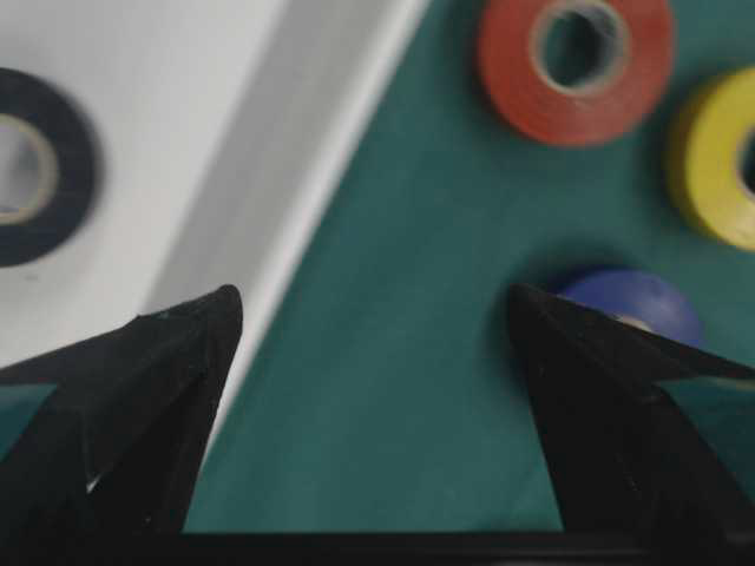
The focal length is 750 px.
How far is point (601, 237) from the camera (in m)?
0.31
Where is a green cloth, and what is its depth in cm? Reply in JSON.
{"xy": [381, 418], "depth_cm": 31.3}
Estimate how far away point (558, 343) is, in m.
0.13
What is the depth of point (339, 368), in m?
0.31
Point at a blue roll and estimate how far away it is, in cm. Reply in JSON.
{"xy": [635, 297], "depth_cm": 29.9}
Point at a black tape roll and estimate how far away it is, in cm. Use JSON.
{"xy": [32, 106], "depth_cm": 24.7}
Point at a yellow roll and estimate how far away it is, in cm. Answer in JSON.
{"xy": [714, 129], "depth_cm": 29.1}
